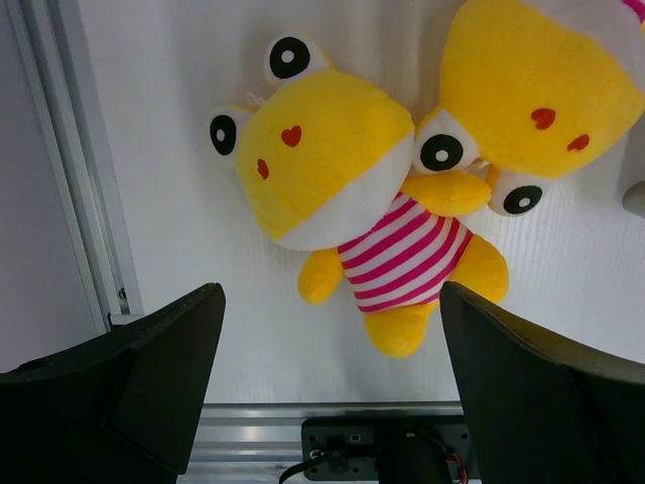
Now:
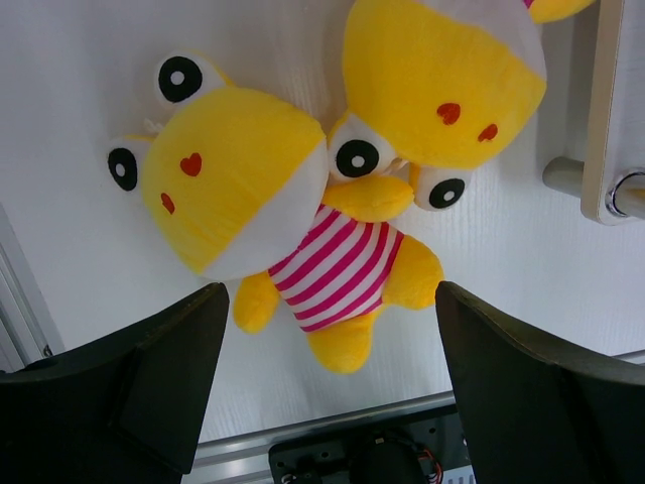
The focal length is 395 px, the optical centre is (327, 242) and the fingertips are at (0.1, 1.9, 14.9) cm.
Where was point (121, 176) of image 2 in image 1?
[220, 141]
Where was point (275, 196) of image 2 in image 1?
[361, 176]
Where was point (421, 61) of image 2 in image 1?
[524, 64]
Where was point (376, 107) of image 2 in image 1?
[470, 105]
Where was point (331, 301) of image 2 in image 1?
[392, 286]
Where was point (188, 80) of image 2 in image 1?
[297, 59]
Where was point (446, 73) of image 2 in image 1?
[547, 79]
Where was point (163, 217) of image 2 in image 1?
[255, 182]
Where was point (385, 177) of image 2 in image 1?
[464, 175]
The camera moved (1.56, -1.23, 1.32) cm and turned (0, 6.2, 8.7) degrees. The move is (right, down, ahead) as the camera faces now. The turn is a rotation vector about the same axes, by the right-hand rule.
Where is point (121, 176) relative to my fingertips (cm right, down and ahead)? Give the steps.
Match in image 1: (220, 141)
Lens distortion: small
Corrected for the turn = (220, 141) rotated by (0, -6.2, -8.7) degrees = (158, 158)
Disparity in x = 158 - 121 = 37 px
Pixels from centre = 158 - 327 = -169 px
Depth = (focal length * move right - pixels from centre * move ahead) / disparity = (395 * 1.56 - (-169) * 1.32) / 37 = (616.2 - (-223.08)) / 37 = 839.28 / 37 = 22.7 cm
Right of the camera: about -12.0 cm
Down from the camera: about -3.8 cm
From the fingertips = (right, down, depth) - fingertips = (-12.0, -3.8, 22.7) - (0.1, 1.9, 14.9) = (-12.1, -5.7, 7.8) cm
Between the fingers? no
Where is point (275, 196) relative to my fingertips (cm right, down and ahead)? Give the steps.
Match in image 1: (361, 176)
Lens distortion: small
Corrected for the turn = (361, 176) rotated by (0, -6.2, -8.7) degrees = (308, 175)
Disparity in x = 308 - 275 = 33 px
Pixels from centre = 308 - 327 = -19 px
Depth = (focal length * move right - pixels from centre * move ahead) / disparity = (395 * 1.56 - (-19) * 1.32) / 33 = (616.2 - (-25.08)) / 33 = 641.28 / 33 = 19.4 cm
Right of the camera = (x - centre x) * depth / focal length = (275 - 327) * 19.4 / 395 = -2.6 cm
Down from the camera = (y - centre y) * depth / focal length = (196 - 242) * 19.4 / 395 = -2.3 cm
From the fingertips = (right, down, depth) - fingertips = (-2.6, -2.3, 19.4) - (0.1, 1.9, 14.9) = (-2.7, -4.2, 4.5) cm
Between the fingers? no
